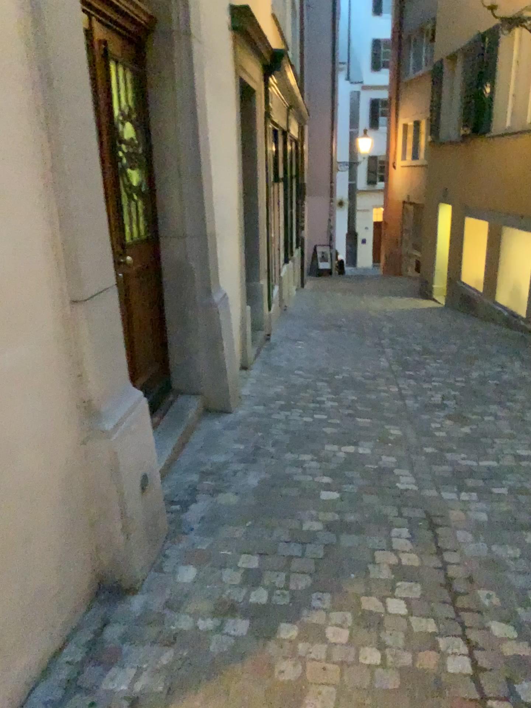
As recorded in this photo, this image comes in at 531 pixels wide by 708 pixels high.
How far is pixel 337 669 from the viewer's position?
179 cm

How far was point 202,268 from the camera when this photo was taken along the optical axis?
387cm

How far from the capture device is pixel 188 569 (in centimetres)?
230

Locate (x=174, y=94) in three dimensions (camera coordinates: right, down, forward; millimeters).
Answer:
(-546, -1527, 3521)

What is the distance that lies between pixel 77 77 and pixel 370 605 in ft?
6.77

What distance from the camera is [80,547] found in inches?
79.0

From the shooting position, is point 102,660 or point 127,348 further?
point 127,348

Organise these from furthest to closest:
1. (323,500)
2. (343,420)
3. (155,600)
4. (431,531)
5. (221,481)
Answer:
(343,420)
(221,481)
(323,500)
(431,531)
(155,600)

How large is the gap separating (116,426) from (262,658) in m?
0.92

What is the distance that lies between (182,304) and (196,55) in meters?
1.55

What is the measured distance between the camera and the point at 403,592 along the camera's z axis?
219 centimetres

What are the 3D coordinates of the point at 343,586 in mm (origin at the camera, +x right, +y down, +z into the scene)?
(299, 914, 2213)

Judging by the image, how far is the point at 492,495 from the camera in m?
2.98

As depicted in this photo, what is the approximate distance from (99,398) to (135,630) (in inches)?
31.4

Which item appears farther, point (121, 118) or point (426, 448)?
point (426, 448)

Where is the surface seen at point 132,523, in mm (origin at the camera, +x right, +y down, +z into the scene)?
(-504, 676, 2227)

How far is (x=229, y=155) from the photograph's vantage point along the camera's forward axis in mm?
4562

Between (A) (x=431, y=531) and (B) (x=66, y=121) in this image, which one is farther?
(A) (x=431, y=531)

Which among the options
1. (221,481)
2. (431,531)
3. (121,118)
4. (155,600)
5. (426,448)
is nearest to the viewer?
(155,600)

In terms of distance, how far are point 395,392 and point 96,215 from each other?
3327 mm

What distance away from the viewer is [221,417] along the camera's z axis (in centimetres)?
404

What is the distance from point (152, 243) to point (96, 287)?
5.71ft

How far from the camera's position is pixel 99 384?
2.10 meters
